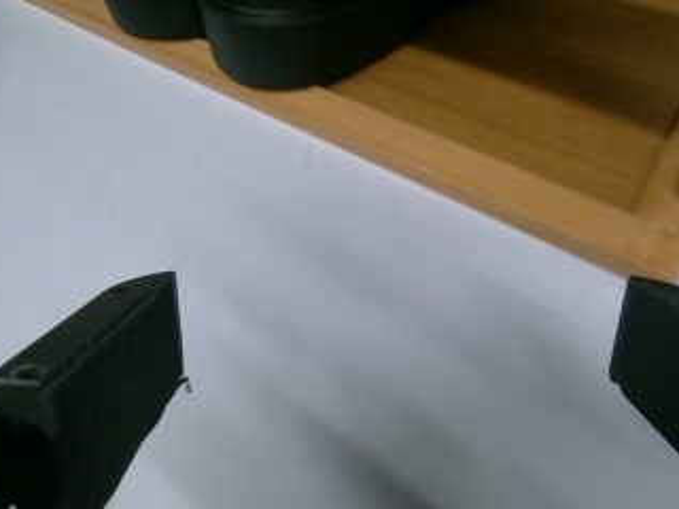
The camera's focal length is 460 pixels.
Work out how far the spot at pixel x=493, y=51 is from the camera's viewpoint. In centimetres, please. Answer in a sentence.
I'd say 22.6 centimetres.
Check the photo: how much farther is the spot at pixel x=550, y=310 than the spot at pixel x=18, y=457? In centimetres, please. Tell me briefly.
by 9.5 centimetres
Which one is closer to the lens, the spot at pixel x=141, y=77 or the spot at pixel x=255, y=334, in this image? Tell me briefly.
Going with the spot at pixel x=255, y=334.
What's the camera's distance to the spot at pixel x=71, y=295? In centimetres, please. Tell me briefly.
Depth: 17.5 centimetres.
If you measured straight from the spot at pixel x=550, y=310 to the spot at pixel x=493, y=51 with a ruler, what would you get? In centimetres, please. Answer in a sentence.
It's about 14.0 centimetres.
